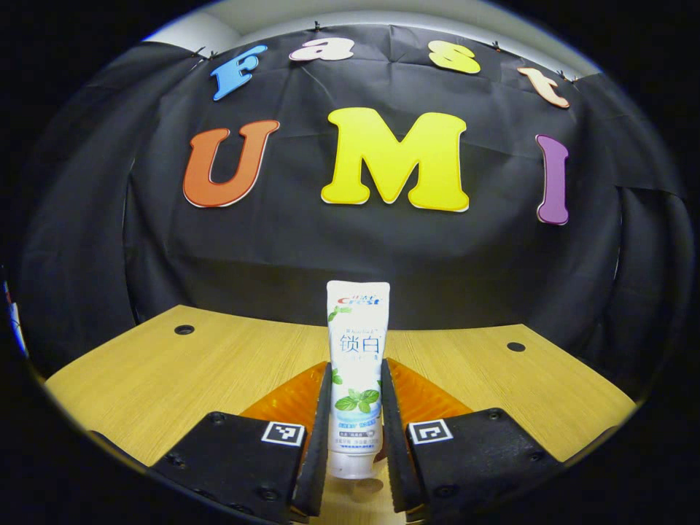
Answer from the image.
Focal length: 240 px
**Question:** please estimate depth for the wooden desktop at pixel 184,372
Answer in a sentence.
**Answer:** Along the camera's viewing axis, the wooden desktop at pixel 184,372 is 29.4 cm out.

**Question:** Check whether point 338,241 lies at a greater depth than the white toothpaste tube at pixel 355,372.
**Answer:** yes

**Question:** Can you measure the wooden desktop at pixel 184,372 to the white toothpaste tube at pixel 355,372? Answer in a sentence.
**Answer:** Measured in 3D, the distance from the wooden desktop at pixel 184,372 to the white toothpaste tube at pixel 355,372 is 38.1 cm.

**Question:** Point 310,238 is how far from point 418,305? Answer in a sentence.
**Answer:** Measured in 3D, the distance from point 418,305 to point 310,238 is 32.7 cm.

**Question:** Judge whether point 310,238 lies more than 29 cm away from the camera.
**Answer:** yes

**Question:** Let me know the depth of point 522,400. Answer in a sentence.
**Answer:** Point 522,400 is at a depth of 24.3 cm.

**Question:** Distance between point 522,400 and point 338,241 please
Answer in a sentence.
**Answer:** Taking depth into account, point 522,400 and point 338,241 are 53.8 cm apart.

